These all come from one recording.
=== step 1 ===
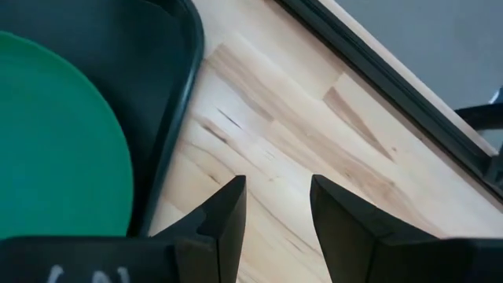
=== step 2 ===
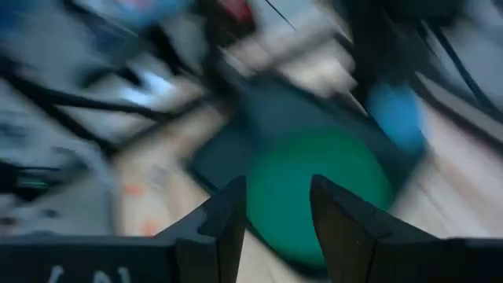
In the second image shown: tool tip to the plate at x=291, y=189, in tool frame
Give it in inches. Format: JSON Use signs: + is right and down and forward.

{"right_in": 2.4, "down_in": 8.4, "forward_in": 14.0}

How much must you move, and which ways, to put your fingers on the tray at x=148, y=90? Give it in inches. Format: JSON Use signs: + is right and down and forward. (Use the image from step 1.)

{"right_in": -4.6, "down_in": -0.6, "forward_in": 6.2}

